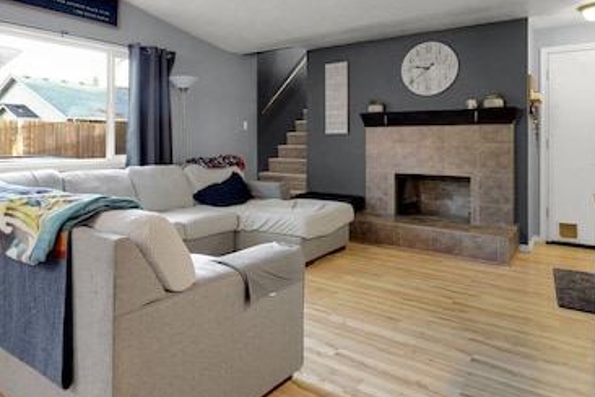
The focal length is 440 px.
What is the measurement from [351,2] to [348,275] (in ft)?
7.79

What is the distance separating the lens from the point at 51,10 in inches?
133

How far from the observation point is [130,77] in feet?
13.4

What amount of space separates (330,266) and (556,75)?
10.5ft

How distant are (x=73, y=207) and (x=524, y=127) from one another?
434 cm

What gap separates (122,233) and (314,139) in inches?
174

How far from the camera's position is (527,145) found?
178 inches

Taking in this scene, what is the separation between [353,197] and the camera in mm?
5105

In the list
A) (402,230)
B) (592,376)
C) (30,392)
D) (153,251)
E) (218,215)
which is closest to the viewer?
(153,251)

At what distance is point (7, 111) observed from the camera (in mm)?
3282

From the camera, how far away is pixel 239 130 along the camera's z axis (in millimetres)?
5596

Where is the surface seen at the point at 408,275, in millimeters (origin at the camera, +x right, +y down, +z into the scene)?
(850, 593, 3778)

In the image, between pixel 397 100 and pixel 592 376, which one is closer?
pixel 592 376

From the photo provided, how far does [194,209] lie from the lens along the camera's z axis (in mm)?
3993

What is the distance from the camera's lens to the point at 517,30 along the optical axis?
4394 mm

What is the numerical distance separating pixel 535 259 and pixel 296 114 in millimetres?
3514

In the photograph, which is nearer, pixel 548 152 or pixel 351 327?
pixel 351 327

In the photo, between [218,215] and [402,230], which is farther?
[402,230]

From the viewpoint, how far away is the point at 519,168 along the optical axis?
182 inches

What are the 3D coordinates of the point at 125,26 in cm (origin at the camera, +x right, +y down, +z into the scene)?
(-173, -172, 403)

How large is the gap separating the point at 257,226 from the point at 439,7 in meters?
2.51

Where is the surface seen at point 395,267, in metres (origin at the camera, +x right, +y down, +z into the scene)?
(0.79, 0.56, 3.99)

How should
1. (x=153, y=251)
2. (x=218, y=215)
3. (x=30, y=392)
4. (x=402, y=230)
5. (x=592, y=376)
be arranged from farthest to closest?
(x=402, y=230) → (x=218, y=215) → (x=592, y=376) → (x=30, y=392) → (x=153, y=251)
